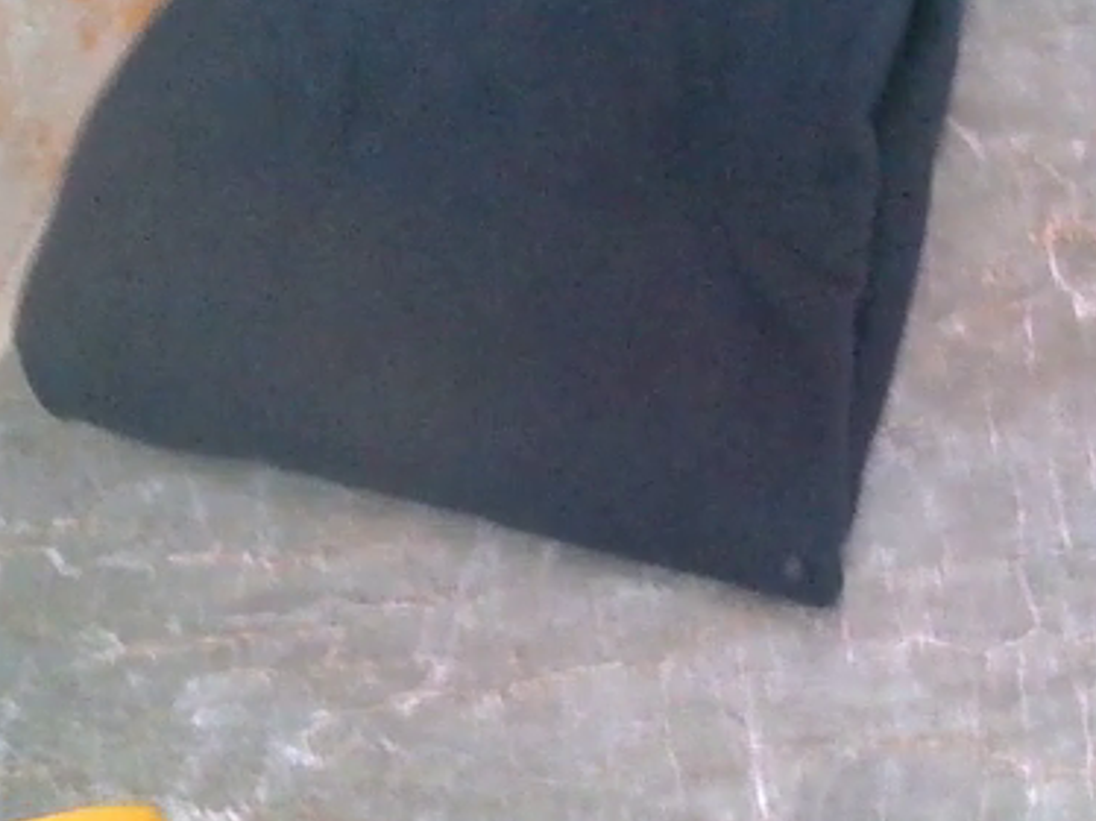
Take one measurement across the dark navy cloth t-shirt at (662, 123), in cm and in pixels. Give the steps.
Real span ≈ 21.5 cm
Opposite edges: (167, 2), (930, 189)
Apparent span = √((930 − 167)² + (189 − 2)²) = 786 px
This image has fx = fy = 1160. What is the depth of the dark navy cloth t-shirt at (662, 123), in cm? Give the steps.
Depth = focal length × real span / apparent span = 1160 × 21.5 / 786 = 31.7 cm
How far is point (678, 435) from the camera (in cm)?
27.1
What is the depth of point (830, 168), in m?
0.286
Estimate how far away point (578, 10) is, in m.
0.309
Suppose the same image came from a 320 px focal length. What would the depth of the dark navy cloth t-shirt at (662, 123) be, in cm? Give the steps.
Depth = focal length × real span / apparent span = 320 × 21.5 / 786 = 8.8 cm
